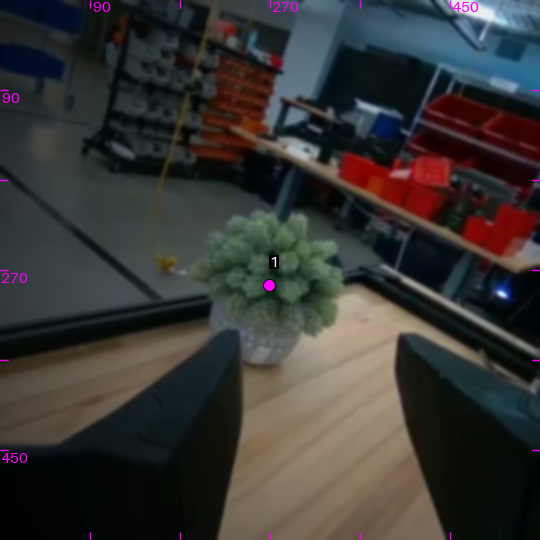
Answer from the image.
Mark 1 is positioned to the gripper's left.
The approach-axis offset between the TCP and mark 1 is 30 cm.
